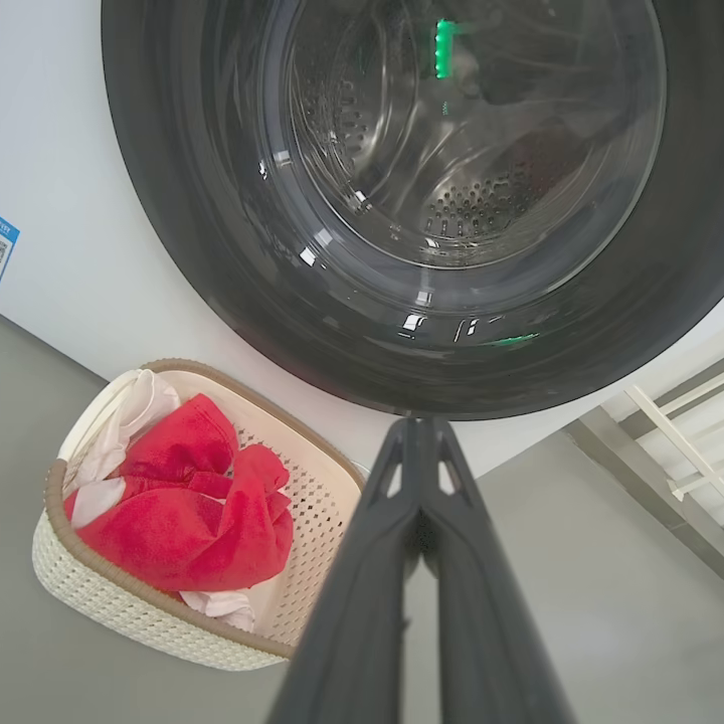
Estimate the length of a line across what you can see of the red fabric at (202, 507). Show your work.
True size ≈ 18.2 cm
Endpoints: (126, 458), (285, 561)
Size in the image = √((285 − 126)² + (561 − 458)²) = 189 px
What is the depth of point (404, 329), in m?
0.470
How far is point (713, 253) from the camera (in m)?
0.374
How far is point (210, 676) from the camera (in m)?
0.466
